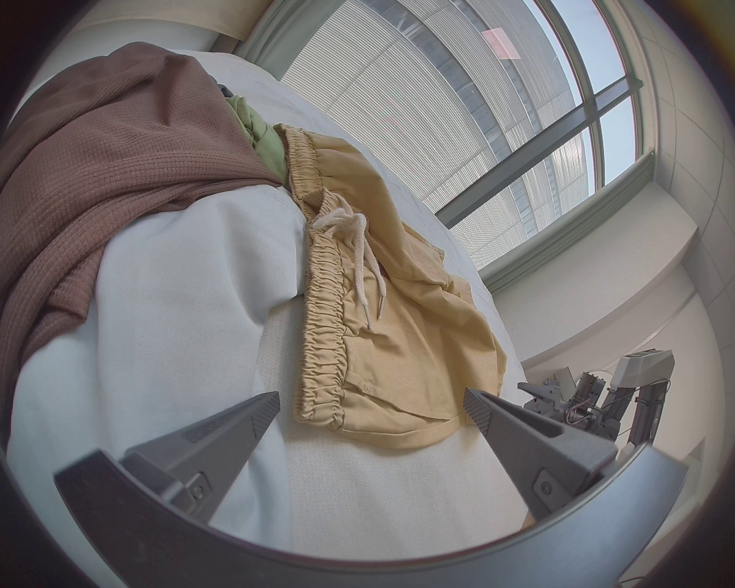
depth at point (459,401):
8.6 inches
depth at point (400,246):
7.5 inches
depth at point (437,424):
6.7 inches
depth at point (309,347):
4.3 inches
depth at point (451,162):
39.2 inches
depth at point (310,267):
5.3 inches
